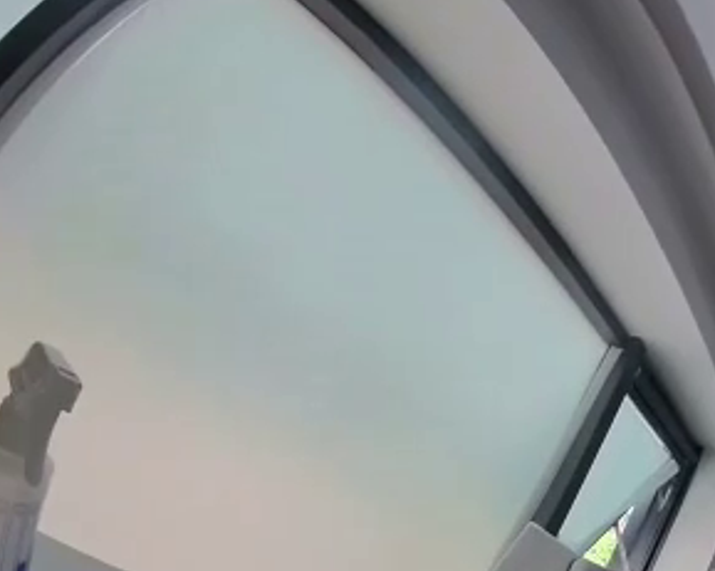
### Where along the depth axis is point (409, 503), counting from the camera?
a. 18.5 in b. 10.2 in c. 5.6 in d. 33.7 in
d

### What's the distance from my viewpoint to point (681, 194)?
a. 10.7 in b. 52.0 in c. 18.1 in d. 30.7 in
d

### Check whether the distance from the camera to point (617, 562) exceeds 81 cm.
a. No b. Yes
b

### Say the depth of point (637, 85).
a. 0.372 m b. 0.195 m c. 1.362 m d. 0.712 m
d

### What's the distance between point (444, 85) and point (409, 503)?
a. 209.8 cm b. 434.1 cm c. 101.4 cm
c

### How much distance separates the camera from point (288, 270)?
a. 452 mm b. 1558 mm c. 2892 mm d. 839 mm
d

